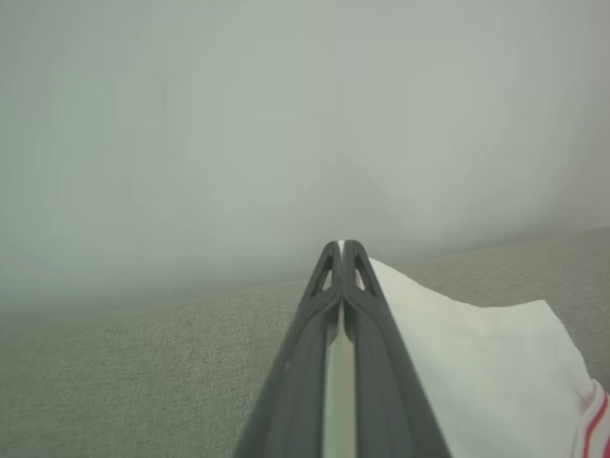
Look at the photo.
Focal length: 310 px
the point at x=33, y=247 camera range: 32.1 centimetres
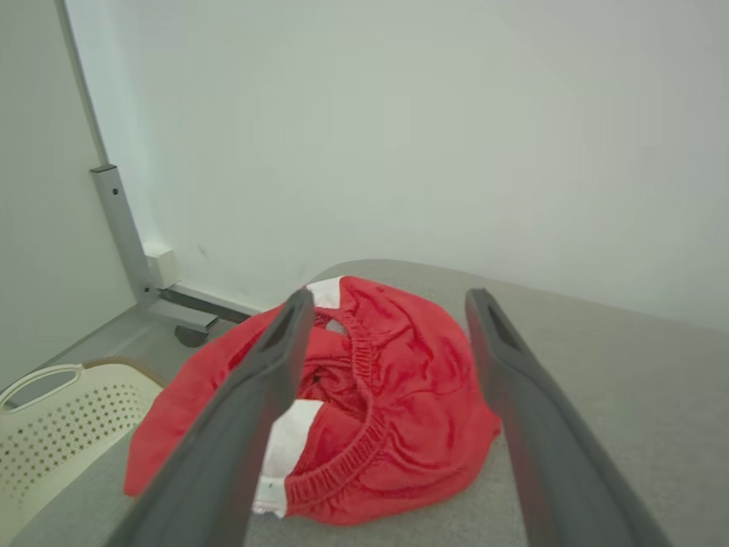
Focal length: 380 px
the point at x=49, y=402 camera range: 59.1 centimetres
